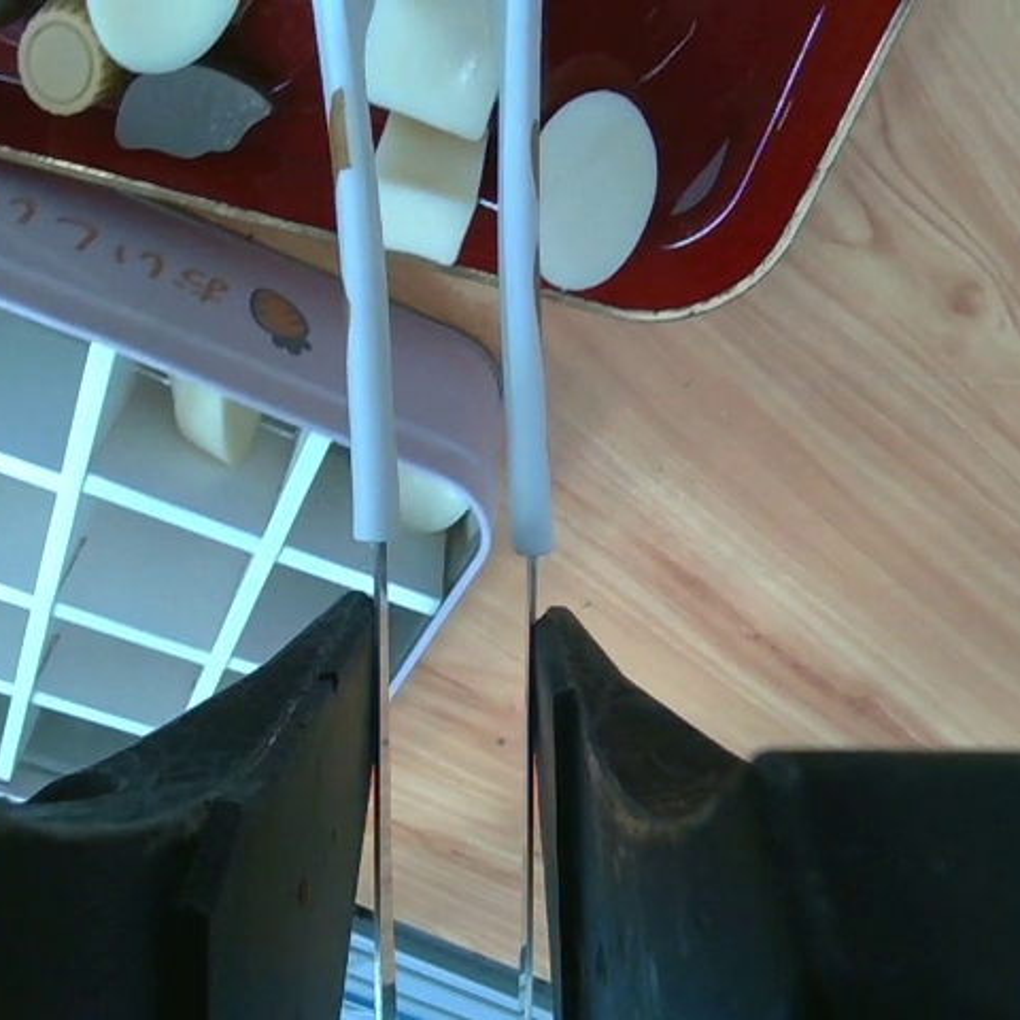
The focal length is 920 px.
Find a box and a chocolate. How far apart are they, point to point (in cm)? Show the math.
Box: pixel (130, 234), depth ≈ 20.0 cm
Chocolate: pixel (593, 188), depth ≈ 18.8 cm
Difference in the image plane ≈ 10.1 cm
Depth difference = 20.0 - 18.8 = 1.2 cm
Straight-line distance = √(difference in the image plane² + depth difference²) = √(10.1² + 1.2²) = 10.2 cm
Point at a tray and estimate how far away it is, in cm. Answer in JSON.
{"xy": [787, 147], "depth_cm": 19.2}
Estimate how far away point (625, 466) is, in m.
0.260
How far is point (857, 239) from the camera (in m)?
0.213
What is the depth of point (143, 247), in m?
0.199
